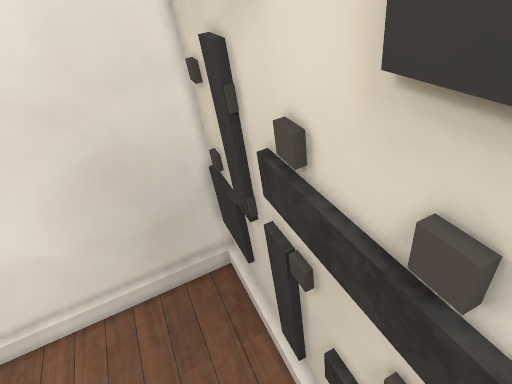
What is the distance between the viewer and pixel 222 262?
4.512 feet

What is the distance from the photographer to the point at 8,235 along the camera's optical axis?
0.988m

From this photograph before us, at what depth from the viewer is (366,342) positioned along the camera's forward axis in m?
0.489

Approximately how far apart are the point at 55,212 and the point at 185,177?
420 millimetres

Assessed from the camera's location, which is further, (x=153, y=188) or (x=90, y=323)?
(x=90, y=323)

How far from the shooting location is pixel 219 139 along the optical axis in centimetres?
92.5

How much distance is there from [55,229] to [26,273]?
19.4 cm

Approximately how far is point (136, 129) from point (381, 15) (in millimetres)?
879

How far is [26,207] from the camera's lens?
0.970 metres

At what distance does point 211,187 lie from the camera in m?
1.211

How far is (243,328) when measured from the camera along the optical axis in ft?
3.745

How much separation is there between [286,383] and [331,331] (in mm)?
475

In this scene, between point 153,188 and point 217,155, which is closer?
point 217,155

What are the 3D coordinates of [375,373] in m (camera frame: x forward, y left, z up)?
(0.500, -0.186, -0.283)

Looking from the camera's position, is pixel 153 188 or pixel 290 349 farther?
pixel 153 188

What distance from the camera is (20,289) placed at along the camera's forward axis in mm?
1093

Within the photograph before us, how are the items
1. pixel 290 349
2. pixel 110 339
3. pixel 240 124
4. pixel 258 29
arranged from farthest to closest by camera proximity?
pixel 110 339
pixel 290 349
pixel 240 124
pixel 258 29

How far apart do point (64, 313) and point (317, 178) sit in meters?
1.207

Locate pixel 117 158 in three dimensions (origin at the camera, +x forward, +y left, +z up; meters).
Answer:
(1.010, 0.436, 0.105)

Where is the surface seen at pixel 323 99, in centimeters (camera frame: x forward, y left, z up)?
(36.1, -7.6, 10.4)

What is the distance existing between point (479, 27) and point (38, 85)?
97.1 cm

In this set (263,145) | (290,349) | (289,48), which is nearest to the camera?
(289,48)

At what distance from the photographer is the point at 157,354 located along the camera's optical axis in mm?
1109
